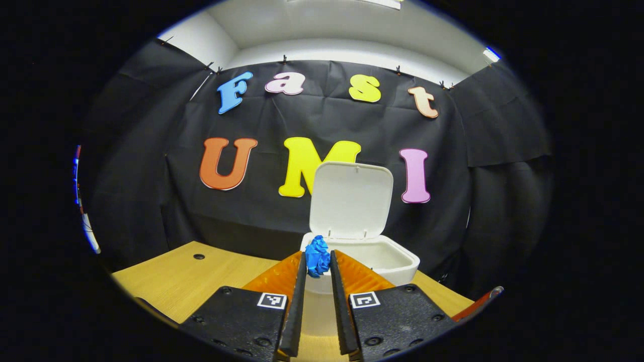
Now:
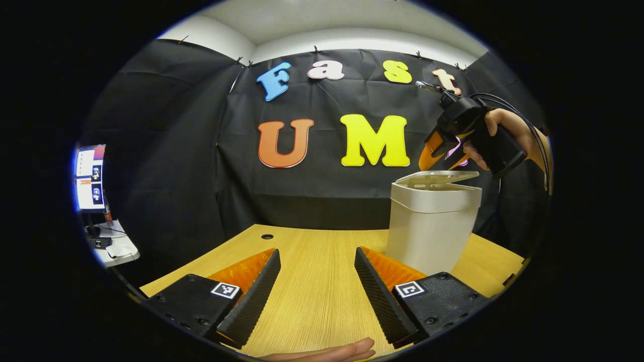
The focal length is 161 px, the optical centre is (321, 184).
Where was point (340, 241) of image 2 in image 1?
hidden
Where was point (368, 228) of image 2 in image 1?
hidden
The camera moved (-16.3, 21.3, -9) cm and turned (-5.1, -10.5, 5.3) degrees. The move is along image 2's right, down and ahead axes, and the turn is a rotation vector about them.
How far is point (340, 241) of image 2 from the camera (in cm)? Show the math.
Same point in image 1: hidden, so can't triangulate
Depth by eye ≈ 61.0 cm
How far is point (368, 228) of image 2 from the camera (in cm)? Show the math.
Same point in image 1: hidden, so can't triangulate
Depth by eye ≈ 74.3 cm
